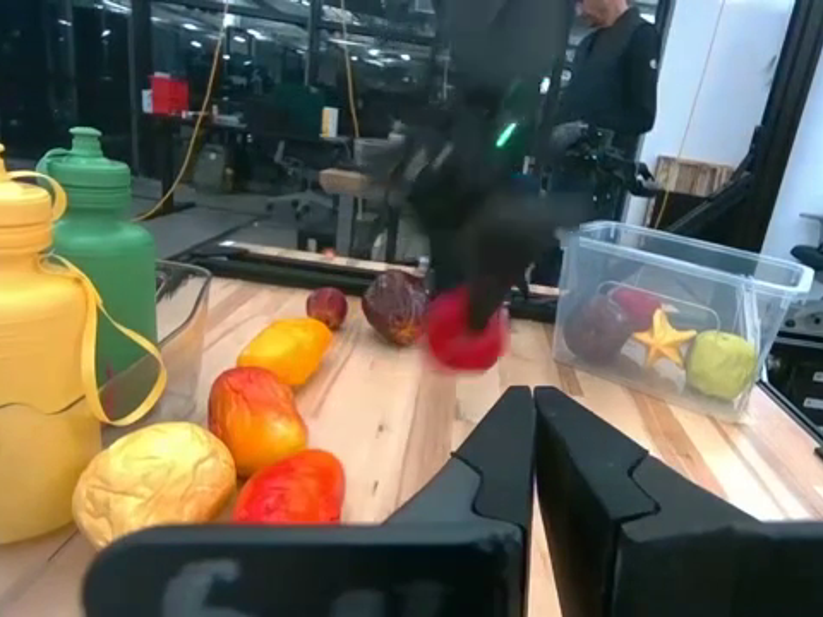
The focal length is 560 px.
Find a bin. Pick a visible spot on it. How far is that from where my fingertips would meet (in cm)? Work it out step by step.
Where the fingertips would meet: pixel (538, 411), depth ≈ 11.0 cm
Bin: pixel (720, 292), depth ≈ 52.6 cm
Ahead = object depth - fingertip depth = 52.6 - 11.0 = 41.6 cm
Right of the fingertips ≈ 21.1 cm
Down from the fingertips ≈ -4.0 cm
Straight-line distance = √(ahead² + right² + down²) = √(41.6² + 21.1² + (-4.0)²) = 46.8 cm
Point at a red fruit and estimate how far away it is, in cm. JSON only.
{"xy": [324, 305], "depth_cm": 63.1}
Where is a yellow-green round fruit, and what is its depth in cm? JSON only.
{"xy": [720, 360], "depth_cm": 54.9}
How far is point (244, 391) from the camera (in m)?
0.38
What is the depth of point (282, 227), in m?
3.86
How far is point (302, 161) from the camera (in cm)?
447.0
